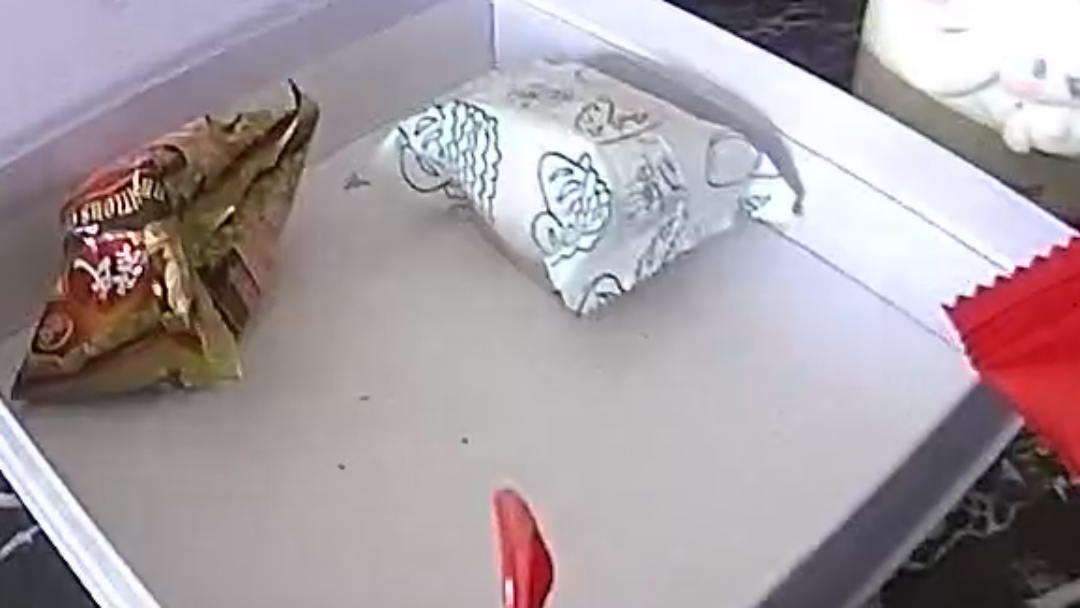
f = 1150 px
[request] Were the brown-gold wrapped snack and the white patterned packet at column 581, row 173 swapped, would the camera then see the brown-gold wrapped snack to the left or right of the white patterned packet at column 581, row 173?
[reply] right
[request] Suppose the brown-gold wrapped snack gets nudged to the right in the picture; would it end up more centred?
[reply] yes
